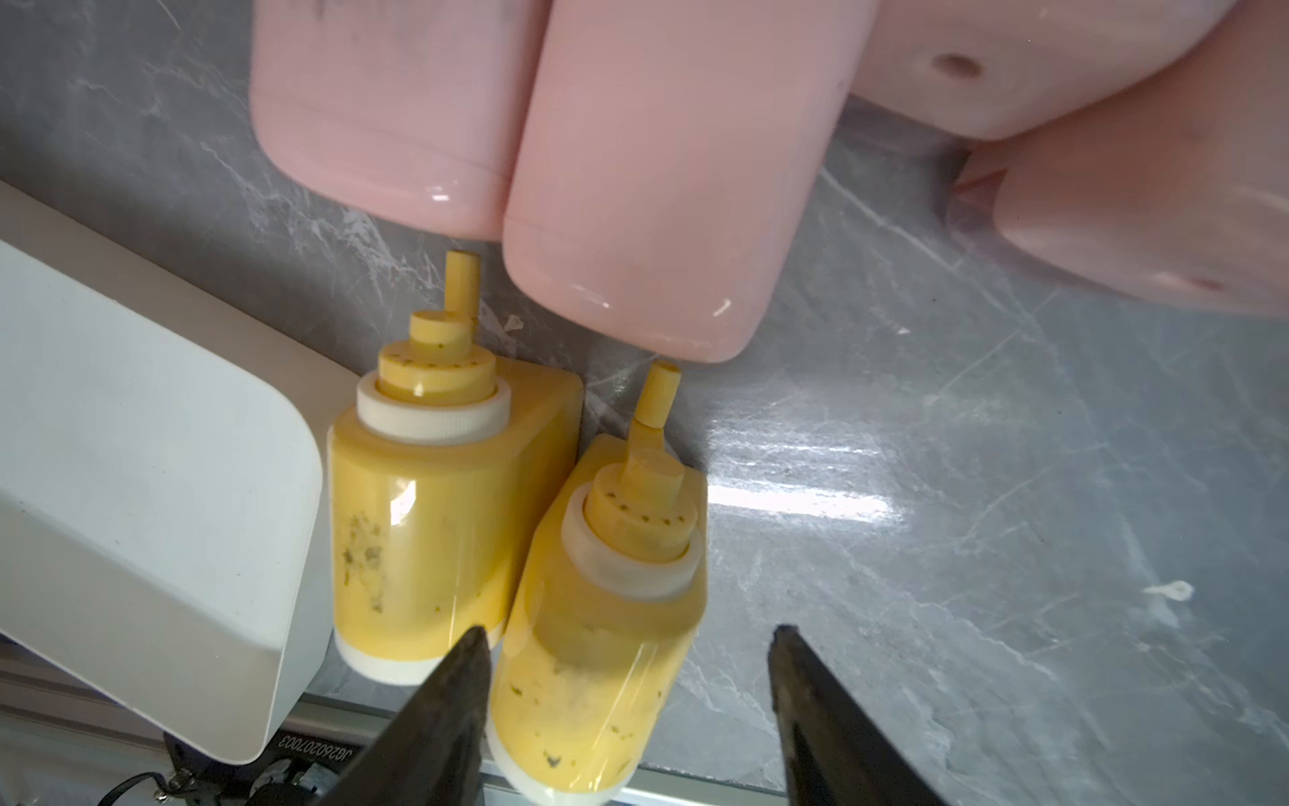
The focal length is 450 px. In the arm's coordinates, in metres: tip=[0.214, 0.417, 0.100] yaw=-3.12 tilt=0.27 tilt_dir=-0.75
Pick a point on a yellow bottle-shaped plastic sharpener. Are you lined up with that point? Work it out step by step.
Yellow bottle-shaped plastic sharpener: pixel (454, 443)
Where the gripper would land: (634, 648)
Offset right in the image: about -0.043 m
Offset up in the image: about 0.036 m
Image right, in the arm's axes = (cos(yaw), sin(yaw)) = (cos(-3.12), sin(-3.12)) = (-1.000, -0.022)
Image up, in the arm's axes = (-sin(yaw), cos(yaw)) = (0.022, -1.000)
Move = offset right * image right + offset up * image up = -0.043 * (-1.000, -0.022) + 0.036 * (0.022, -1.000) = (0.044, -0.035) m
Target = tip + move = (0.214, 0.417) + (0.044, -0.035) = (0.258, 0.382) m
Length of the move = sqrt(0.044^2 + (-0.035)^2) = 0.056 m
Lined up (within 0.02 m)? 0.056 >= 0.02, so no
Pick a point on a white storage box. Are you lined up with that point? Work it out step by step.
White storage box: pixel (168, 410)
Where the gripper would land: (634, 648)
Offset right in the image: about -0.236 m
Offset up in the image: about 0.009 m
Image right, in the arm's axes = (cos(yaw), sin(yaw)) = (cos(-3.12), sin(-3.12)) = (-1.000, -0.022)
Image up, in the arm's axes = (-sin(yaw), cos(yaw)) = (0.022, -1.000)
Move = offset right * image right + offset up * image up = -0.236 * (-1.000, -0.022) + 0.009 * (0.022, -1.000) = (0.236, -0.004) m
Target = tip + move = (0.214, 0.417) + (0.236, -0.004) = (0.450, 0.413) m
Length of the move = sqrt(0.236^2 + (-0.004)^2) = 0.236 m
Lined up (within 0.02 m)? 0.236 >= 0.02, so no
